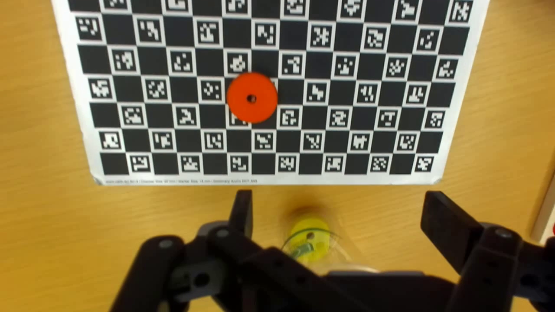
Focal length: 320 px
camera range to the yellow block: 29.5 centimeters.
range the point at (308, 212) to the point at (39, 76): 24.1 centimeters.
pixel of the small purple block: No small purple block visible.
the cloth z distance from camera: Not found.
